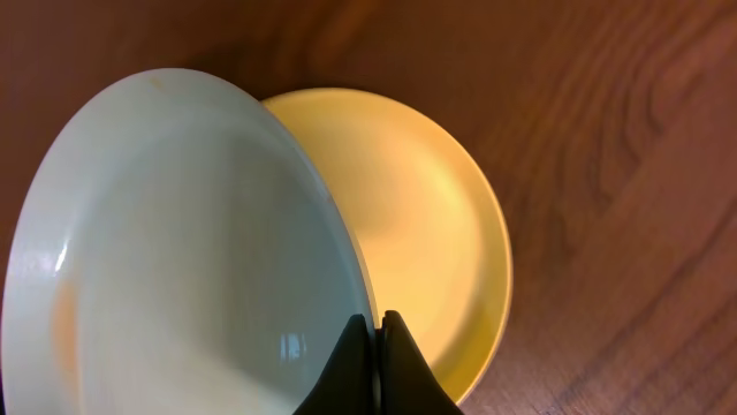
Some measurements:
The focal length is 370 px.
<question>Checking: how far is the surface at (x=586, y=83) from my camera right now?</question>
<answer>21.8 centimetres</answer>
<question>Tell me whether the surface at (x=342, y=188) is closer to the camera than the surface at (x=115, y=19). Yes or no?</question>
<answer>yes</answer>
<question>In three-dimensional space, how far apart are the surface at (x=115, y=19) and the surface at (x=342, y=188)?</question>
<answer>19.4 centimetres</answer>
<question>What's the depth of the surface at (x=281, y=20) in this frame?</question>
<answer>23.8 centimetres</answer>
<question>what is distance of the surface at (x=38, y=25) to the camera</question>
<answer>24.9 centimetres</answer>
<question>Depth to the surface at (x=598, y=29), please.</question>
<answer>22.3 centimetres</answer>
